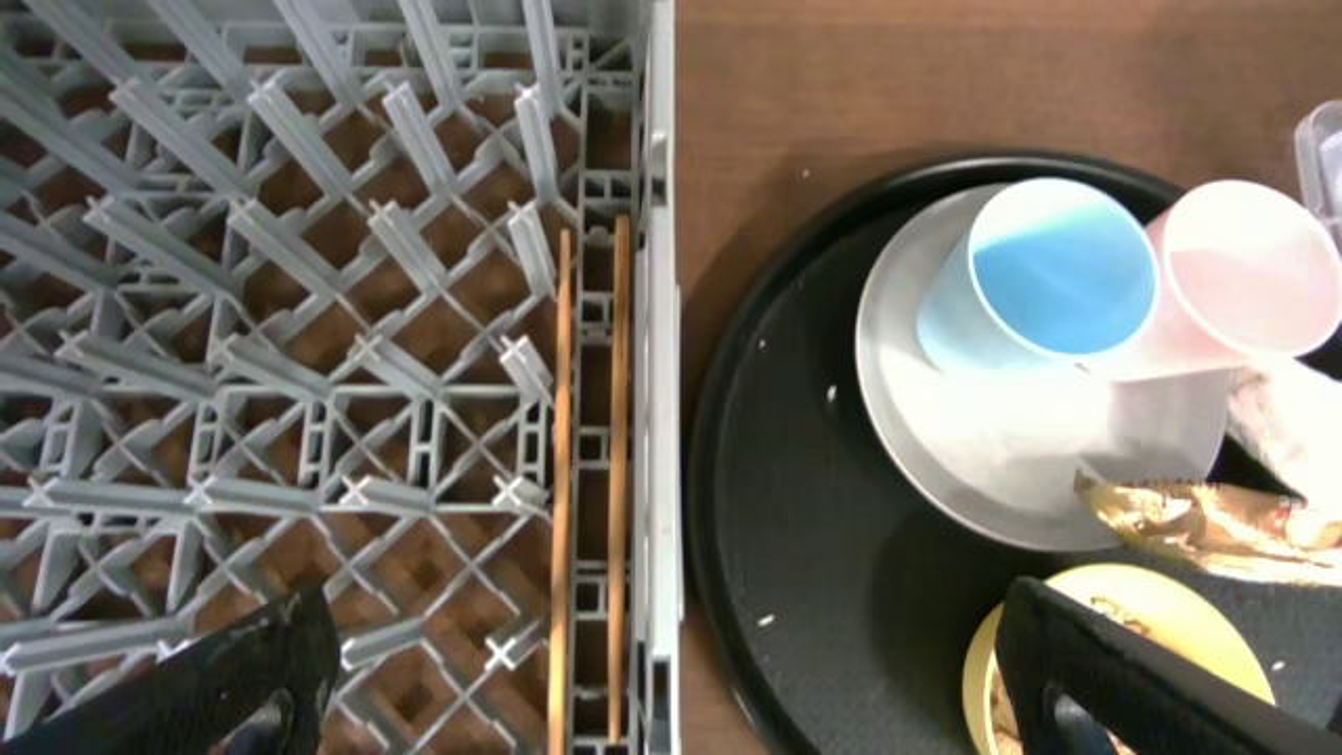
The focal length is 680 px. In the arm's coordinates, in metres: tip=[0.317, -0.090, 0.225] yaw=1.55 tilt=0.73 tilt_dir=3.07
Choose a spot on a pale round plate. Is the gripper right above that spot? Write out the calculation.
Pale round plate: at (990, 437)
Where the gripper would land: (650, 589)
Error right in the image ≈ 0.172 m
Error up in the image ≈ 0.072 m
Image right, in the arm's axes = (cos(yaw), sin(yaw)) = (cos(1.55), sin(1.55)) = (0.021, 1.000)
Image up, in the arm's axes = (-sin(yaw), cos(yaw)) = (-1.000, 0.021)
Move = error right × image right + error up × image up = 0.172 × (0.021, 1.000) + 0.072 × (-1.000, 0.021) = (-0.068, 0.174) m
Goal = tip + move = (0.317, -0.090) + (-0.068, 0.174) = (0.249, 0.084) m
Distance to move = √((-0.068)² + 0.174²) = 0.187 m
Lined up (within 0.02 m)? 0.187 ≥ 0.02, so no
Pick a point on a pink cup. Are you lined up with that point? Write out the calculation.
Pink cup: at (1246, 252)
Where the gripper would land: (650, 589)
Error right in the image ≈ 0.245 m
Error up in the image ≈ 0.134 m
Image right, in the arm's axes = (cos(yaw), sin(yaw)) = (cos(1.55), sin(1.55)) = (0.021, 1.000)
Image up, in the arm's axes = (-sin(yaw), cos(yaw)) = (-1.000, 0.021)
Move = error right × image right + error up × image up = 0.245 × (0.021, 1.000) + 0.134 × (-1.000, 0.021) = (-0.129, 0.248) m
Goal = tip + move = (0.317, -0.090) + (-0.129, 0.248) = (0.188, 0.158) m
Distance to move = √((-0.129)² + 0.248²) = 0.280 m
Lined up (within 0.02 m)? 0.280 ≥ 0.02, so no
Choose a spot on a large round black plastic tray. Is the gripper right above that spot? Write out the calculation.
Large round black plastic tray: at (850, 586)
Where the gripper would land: (650, 589)
Error right in the image ≈ 0.097 m
Error up in the image ≈ 0.000 m
Image right, in the arm's axes = (cos(yaw), sin(yaw)) = (cos(1.55), sin(1.55)) = (0.021, 1.000)
Image up, in the arm's axes = (-sin(yaw), cos(yaw)) = (-1.000, 0.021)
Move = error right × image right + error up × image up = 0.097 × (0.021, 1.000) + 0.000 × (-1.000, 0.021) = (0.002, 0.097) m
Goal = tip + move = (0.317, -0.090) + (0.002, 0.097) = (0.319, 0.007) m
Distance to move = √(0.002² + 0.097²) = 0.097 m
Lined up (within 0.02 m)? 0.097 ≥ 0.02, so no
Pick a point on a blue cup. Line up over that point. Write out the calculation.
Blue cup: at (1041, 294)
Where the gripper would land: (650, 589)
Error right in the image ≈ 0.174 m
Error up in the image ≈ 0.127 m
Image right, in the arm's axes = (cos(yaw), sin(yaw)) = (cos(1.55), sin(1.55)) = (0.021, 1.000)
Image up, in the arm's axes = (-sin(yaw), cos(yaw)) = (-1.000, 0.021)
Move = error right × image right + error up × image up = 0.174 × (0.021, 1.000) + 0.127 × (-1.000, 0.021) = (-0.123, 0.177) m
Goal = tip + move = (0.317, -0.090) + (-0.123, 0.177) = (0.194, 0.087) m
Distance to move = √((-0.123)² + 0.177²) = 0.216 m
Lined up to begin with (within 0.02 m)? 0.216 ≥ 0.02, so no
